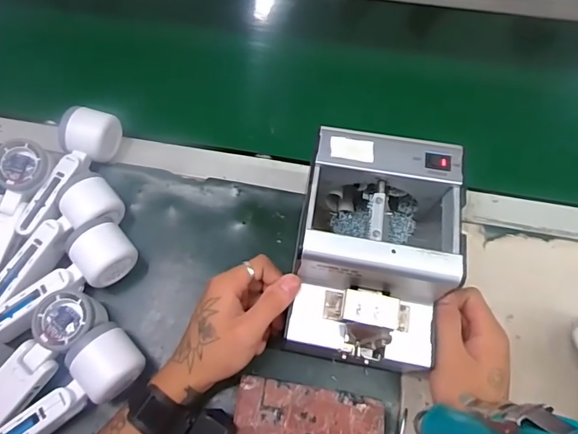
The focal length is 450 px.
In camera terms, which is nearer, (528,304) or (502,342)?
(502,342)

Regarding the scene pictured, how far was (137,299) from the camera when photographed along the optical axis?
18.65 inches

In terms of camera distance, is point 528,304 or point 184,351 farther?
point 528,304

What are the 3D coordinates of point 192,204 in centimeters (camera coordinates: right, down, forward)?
(-11.2, -1.4, 50.4)

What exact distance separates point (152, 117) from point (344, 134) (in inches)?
36.17

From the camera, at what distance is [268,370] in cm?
45.3

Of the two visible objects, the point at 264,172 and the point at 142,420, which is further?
the point at 264,172

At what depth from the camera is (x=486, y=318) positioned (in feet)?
1.334

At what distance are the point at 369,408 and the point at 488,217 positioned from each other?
25.7 cm

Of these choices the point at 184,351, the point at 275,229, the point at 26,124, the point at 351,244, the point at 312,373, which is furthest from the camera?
the point at 26,124

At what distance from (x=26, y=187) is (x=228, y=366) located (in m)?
0.293

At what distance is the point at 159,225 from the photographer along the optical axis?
499 mm

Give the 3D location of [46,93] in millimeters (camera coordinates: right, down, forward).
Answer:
(-546, -277, 955)

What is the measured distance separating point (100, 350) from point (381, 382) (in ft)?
0.883

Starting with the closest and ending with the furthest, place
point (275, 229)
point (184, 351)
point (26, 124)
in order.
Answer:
point (184, 351) < point (275, 229) < point (26, 124)

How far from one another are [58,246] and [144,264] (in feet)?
0.298

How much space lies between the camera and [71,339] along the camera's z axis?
0.402 meters

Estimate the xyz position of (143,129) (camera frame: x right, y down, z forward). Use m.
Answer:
(-0.396, -0.237, 1.176)

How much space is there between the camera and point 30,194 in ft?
1.521

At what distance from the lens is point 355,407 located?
1.335ft

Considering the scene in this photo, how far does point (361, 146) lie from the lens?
386 mm

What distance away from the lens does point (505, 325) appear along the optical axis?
0.483 metres

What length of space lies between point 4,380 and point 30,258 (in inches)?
4.55
